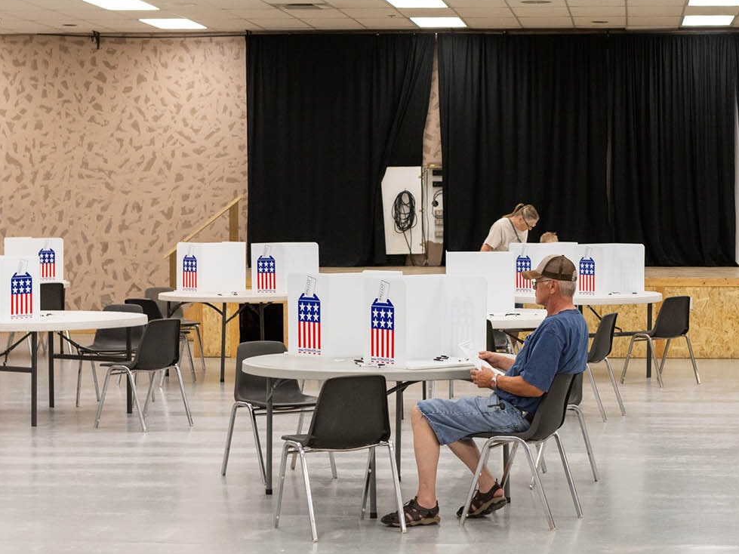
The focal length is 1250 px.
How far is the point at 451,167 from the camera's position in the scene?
605 inches

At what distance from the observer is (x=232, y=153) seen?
51.1ft

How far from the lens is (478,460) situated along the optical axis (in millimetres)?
5717

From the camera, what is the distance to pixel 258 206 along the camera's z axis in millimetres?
15513

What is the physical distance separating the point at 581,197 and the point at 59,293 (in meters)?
6.80

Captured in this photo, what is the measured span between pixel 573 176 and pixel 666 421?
23.7 ft

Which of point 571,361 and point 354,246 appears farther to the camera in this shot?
point 354,246

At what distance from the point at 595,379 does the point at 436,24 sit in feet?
18.3

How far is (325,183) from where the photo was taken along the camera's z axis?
15.6m

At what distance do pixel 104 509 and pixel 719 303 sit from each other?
8052mm

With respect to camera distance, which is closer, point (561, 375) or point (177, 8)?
point (561, 375)

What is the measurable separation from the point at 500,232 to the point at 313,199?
4.48 m

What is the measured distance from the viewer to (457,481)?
21.4ft

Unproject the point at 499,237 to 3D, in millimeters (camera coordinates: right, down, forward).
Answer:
(1203, -368, 11579)

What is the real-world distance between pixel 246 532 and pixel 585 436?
198 cm

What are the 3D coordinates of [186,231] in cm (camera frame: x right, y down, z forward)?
(-225, -56, 1560)

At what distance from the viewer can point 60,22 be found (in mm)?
14588

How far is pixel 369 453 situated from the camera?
5579mm

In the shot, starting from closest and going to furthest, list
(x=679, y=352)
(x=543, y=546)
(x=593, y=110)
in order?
(x=543, y=546)
(x=679, y=352)
(x=593, y=110)

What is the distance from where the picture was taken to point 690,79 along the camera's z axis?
49.7 feet

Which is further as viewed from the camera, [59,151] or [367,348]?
[59,151]

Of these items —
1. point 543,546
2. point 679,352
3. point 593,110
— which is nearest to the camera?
point 543,546

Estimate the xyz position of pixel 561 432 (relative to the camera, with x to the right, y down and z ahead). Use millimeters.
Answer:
(1231, 1002, 7991)
